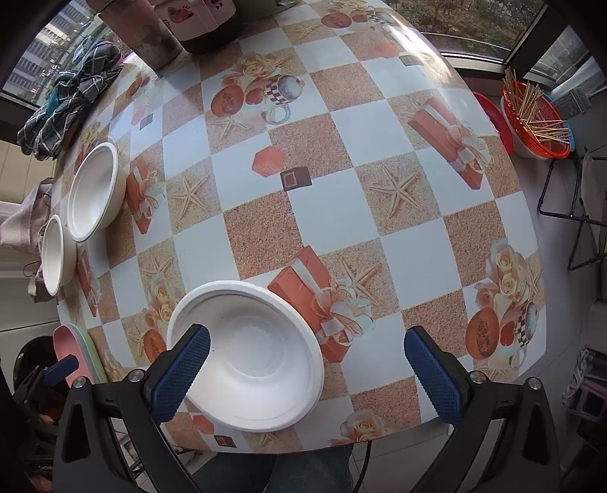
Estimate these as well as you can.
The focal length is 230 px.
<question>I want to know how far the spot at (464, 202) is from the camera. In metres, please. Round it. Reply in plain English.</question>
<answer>The spot at (464, 202) is at a depth of 0.18 m.</answer>
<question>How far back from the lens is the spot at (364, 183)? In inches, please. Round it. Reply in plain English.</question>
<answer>The depth of the spot at (364, 183) is 8 in.</answer>
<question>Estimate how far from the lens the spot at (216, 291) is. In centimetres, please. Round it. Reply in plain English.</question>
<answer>The z-distance from the camera to the spot at (216, 291) is 17 cm.</answer>
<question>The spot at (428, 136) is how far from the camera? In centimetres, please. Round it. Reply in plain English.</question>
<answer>The camera is separated from the spot at (428, 136) by 19 cm.</answer>
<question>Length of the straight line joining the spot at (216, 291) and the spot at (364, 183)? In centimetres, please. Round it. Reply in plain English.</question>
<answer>Measured point to point, the spot at (216, 291) and the spot at (364, 183) are 15 cm apart.</answer>
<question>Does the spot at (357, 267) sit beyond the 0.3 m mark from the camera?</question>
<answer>No</answer>
